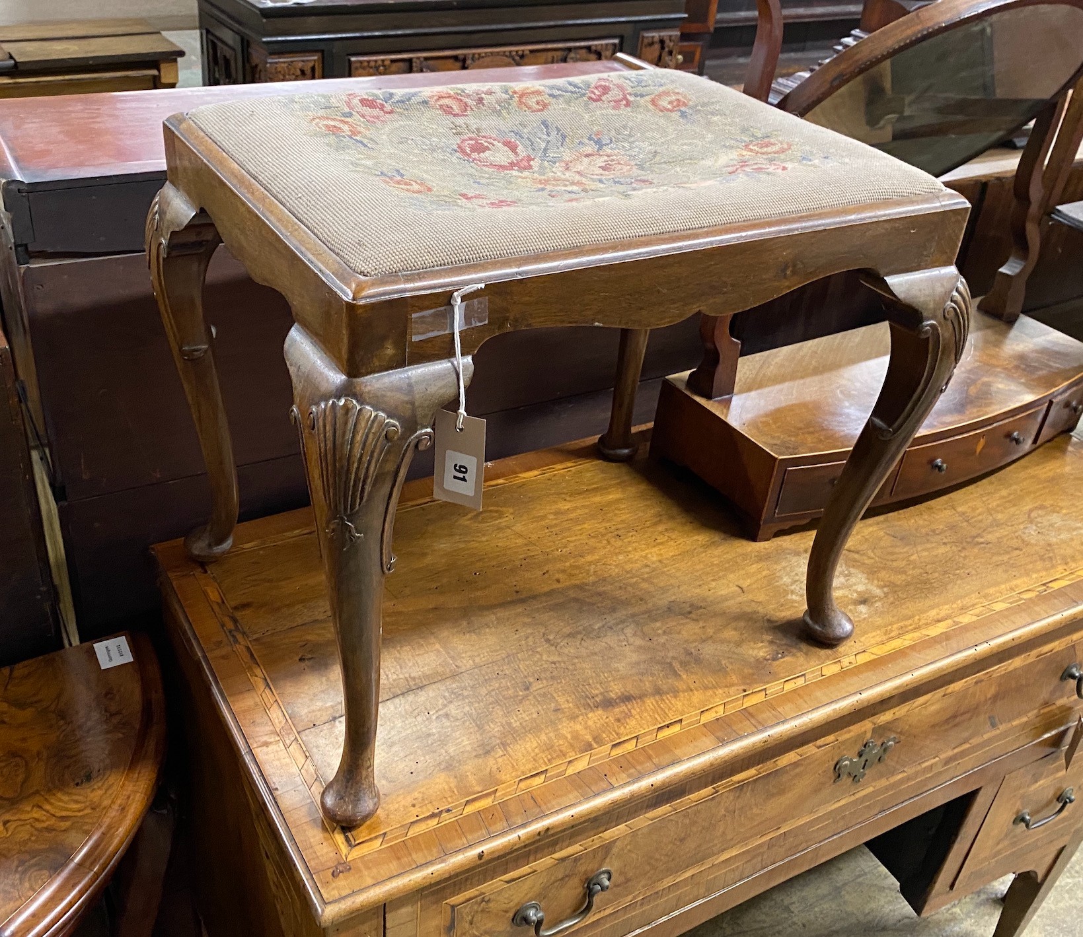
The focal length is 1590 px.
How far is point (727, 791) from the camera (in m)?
1.329
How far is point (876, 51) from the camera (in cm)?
135.1
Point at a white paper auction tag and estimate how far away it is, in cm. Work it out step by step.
Location: (459, 460)
Edge pixels: (456, 415), (460, 503)
Size in pixels = sqrt((460 - 456)^2 + (503 - 415)^2) = 88 px
Physical size: about 6.1 cm
Distance = focal length * physical size / size in pixels = 1590 * 6.1 / 88 = 110.2 cm
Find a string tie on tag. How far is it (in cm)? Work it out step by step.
Location: (459, 347)
Edge pixels: (459, 432), (464, 287)
Size in pixels = sqrt((464 - 459)^2 + (432 - 287)^2) = 145 px
Physical size: about 9.2 cm
Distance = focal length * physical size / size in pixels = 1590 * 9.2 / 145 = 100.9 cm
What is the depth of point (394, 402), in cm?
100.3
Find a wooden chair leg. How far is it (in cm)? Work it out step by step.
Location: (359, 525)
Edge pixels: (351, 823), (364, 378)
Size in pixels = sqrt((364 - 351)^2 + (823 - 378)^2) = 445 px
Physical size: about 28.8 cm
Distance = focal length * physical size / size in pixels = 1590 * 28.8 / 445 = 102.9 cm
